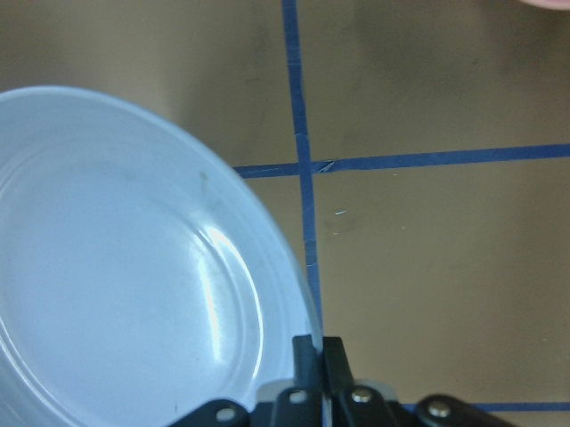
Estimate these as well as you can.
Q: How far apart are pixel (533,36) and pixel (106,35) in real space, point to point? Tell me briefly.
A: Close to 298 mm.
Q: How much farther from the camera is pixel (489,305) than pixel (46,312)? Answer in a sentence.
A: It's 151 mm farther away.
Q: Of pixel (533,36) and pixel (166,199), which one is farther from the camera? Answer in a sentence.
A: I think pixel (533,36).
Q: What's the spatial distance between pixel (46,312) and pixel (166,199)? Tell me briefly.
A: About 85 mm.
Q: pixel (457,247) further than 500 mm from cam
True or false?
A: False
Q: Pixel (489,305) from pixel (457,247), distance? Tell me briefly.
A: 62 mm or so.
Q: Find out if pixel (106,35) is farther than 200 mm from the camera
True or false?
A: True
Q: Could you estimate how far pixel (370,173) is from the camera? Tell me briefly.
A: Looks like 318 mm.
